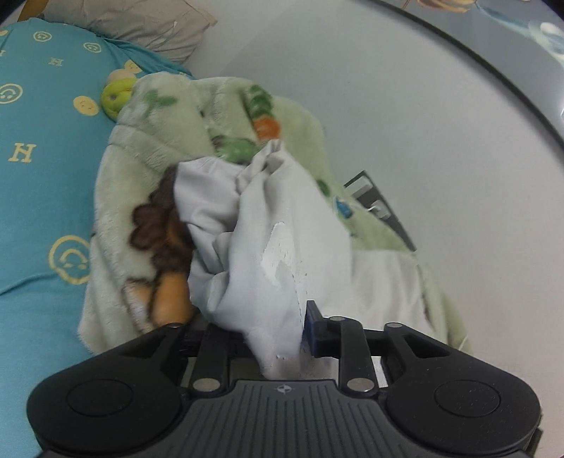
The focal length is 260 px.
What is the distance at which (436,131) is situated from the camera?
563mm

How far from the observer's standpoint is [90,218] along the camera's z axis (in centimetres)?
29.1

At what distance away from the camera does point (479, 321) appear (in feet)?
1.583

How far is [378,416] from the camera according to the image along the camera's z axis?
0.156 feet

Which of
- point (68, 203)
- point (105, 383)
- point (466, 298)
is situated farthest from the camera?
point (466, 298)

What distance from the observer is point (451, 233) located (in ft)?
1.780

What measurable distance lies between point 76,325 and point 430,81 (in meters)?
0.920

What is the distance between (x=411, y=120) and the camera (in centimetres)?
60.4

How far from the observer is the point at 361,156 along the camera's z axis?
2.259ft

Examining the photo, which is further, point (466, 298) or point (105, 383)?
point (466, 298)

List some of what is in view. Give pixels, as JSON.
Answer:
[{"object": "green fleece blanket", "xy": [148, 140]}, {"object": "teal bedsheet", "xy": [42, 158]}, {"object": "pale grey garment", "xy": [267, 225]}]

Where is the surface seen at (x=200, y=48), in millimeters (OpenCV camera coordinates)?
(-399, -936, 939)

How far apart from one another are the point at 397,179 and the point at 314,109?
1.241 feet

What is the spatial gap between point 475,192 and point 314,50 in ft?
2.499

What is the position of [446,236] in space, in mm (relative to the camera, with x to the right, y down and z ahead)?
(390, -21, 549)

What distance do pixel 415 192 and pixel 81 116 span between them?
0.775 metres

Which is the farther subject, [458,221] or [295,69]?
[295,69]

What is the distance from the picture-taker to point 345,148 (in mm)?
717
